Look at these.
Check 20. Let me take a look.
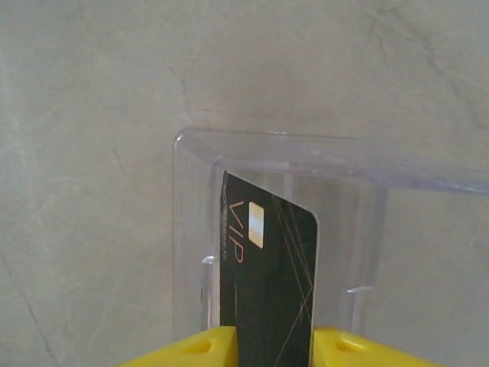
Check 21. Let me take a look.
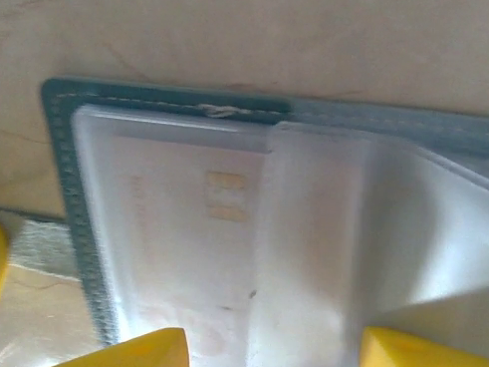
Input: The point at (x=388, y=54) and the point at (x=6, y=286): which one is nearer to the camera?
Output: The point at (x=388, y=54)
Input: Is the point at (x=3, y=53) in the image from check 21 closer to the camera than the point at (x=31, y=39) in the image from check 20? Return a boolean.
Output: True
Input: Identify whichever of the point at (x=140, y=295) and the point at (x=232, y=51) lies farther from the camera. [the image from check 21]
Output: The point at (x=140, y=295)
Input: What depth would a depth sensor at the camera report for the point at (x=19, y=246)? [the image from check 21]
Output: Roughly 128 mm
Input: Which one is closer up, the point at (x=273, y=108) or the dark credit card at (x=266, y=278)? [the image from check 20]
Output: The dark credit card at (x=266, y=278)
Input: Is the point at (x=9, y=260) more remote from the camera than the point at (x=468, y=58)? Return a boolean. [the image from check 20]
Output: True
